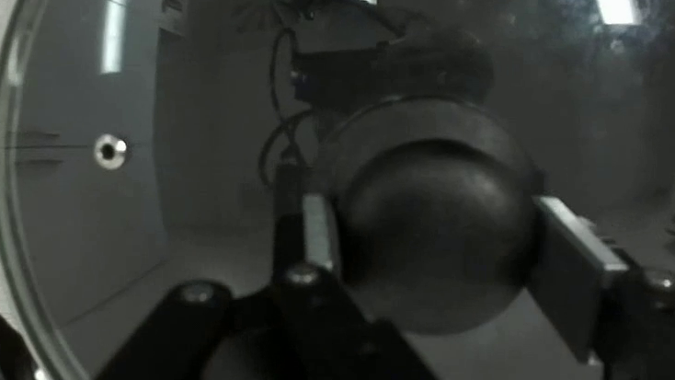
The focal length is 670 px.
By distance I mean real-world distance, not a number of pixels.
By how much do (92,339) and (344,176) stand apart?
10.5cm

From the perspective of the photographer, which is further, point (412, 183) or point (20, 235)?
point (20, 235)

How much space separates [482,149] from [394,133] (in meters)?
0.02

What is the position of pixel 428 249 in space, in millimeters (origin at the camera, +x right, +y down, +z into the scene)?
(21, 14, 156)

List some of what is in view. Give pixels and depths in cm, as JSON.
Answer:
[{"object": "domed black knob", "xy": [436, 239], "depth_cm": 15.6}]

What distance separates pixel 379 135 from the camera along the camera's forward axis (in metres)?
0.17

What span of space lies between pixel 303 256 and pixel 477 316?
0.158 ft

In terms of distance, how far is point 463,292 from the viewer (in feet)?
0.52

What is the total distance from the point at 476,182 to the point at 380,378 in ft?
0.24

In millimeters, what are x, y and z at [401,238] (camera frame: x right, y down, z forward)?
(15, 11, 156)

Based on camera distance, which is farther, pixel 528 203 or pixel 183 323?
pixel 528 203

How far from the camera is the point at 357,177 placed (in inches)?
6.31

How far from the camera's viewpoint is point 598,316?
0.443 feet

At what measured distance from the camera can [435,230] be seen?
0.510ft

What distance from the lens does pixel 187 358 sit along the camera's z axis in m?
0.10

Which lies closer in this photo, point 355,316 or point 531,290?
point 355,316

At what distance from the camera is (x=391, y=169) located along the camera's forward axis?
15.7cm

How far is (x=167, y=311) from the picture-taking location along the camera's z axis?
11.2cm
